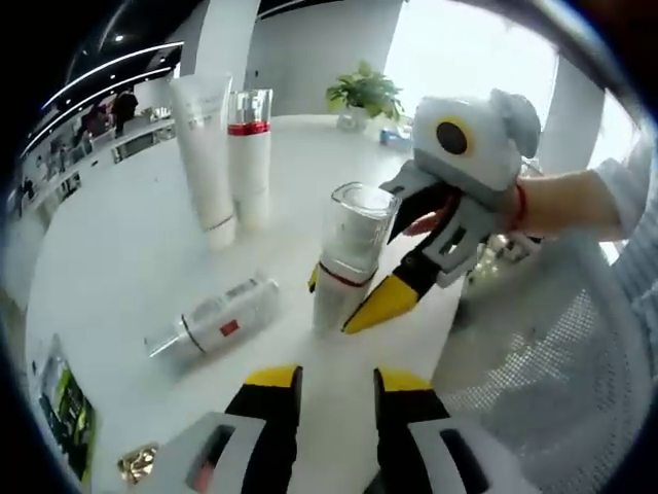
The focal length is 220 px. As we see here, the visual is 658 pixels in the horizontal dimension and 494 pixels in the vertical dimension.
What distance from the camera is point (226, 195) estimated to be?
191mm

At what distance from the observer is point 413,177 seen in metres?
0.153

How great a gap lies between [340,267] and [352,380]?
0.325 ft

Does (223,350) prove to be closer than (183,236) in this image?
Yes

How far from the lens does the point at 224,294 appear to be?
14.9 cm

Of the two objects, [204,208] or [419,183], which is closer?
[419,183]

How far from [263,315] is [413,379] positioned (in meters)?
0.129

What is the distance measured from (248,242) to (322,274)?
0.525 feet

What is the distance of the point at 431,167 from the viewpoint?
5.48 inches

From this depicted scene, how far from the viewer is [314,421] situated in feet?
0.401

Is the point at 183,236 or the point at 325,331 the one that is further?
the point at 183,236

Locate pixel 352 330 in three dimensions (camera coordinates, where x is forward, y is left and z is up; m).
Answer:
(0.128, -0.008, -0.039)

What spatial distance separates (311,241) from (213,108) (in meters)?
0.180

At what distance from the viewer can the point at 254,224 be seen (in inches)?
9.85

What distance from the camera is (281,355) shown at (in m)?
0.154

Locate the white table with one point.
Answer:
[123, 237]

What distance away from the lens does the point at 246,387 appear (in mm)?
84

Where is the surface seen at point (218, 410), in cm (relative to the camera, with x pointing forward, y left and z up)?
(11.2, 8.5, -10.2)
